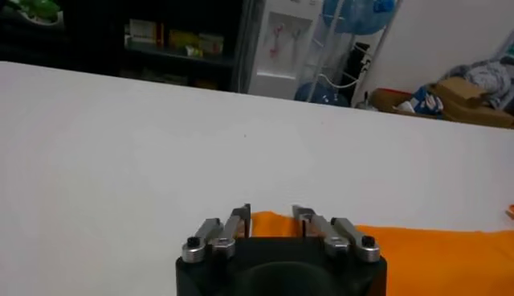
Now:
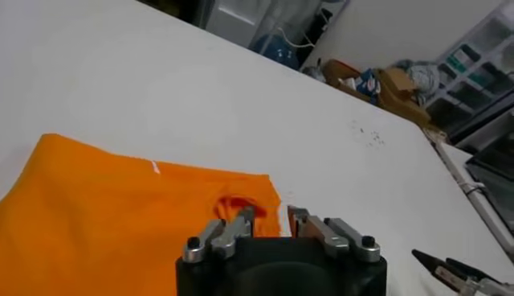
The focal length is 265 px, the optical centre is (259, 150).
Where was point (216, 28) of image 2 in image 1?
[256, 90]
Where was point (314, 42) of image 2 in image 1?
[357, 77]
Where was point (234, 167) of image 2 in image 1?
out of view
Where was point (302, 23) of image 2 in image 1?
[337, 63]
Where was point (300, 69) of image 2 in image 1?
[351, 108]
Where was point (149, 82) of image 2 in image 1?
[292, 203]
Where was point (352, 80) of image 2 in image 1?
[407, 103]
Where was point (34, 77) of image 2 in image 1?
[147, 264]
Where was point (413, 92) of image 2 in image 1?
[481, 96]
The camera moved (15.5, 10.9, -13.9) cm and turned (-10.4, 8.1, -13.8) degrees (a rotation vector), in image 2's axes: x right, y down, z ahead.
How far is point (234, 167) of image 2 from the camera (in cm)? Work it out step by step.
Match in image 1: out of view, so can't triangulate
Depth by eye ≈ 37.7 cm
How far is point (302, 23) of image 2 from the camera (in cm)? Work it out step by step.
Match in image 1: (337, 63)
Lens distortion: small
With the camera's turn undone = (337, 63) rotated by (10.4, -8.1, 13.8) degrees = (327, 29)
Shift in x = 327 − 302 = 25 px
Pixels from centre = 327 − 259 = 68 px
Depth = (focal length × move right − pixels from centre × move ahead) ÷ shift = (265 × 15.5 − 68 × (-13.9)) ÷ 25 = (4107.5 − (-945.2)) ÷ 25 = 5052.7 ÷ 25 = 202.1 cm
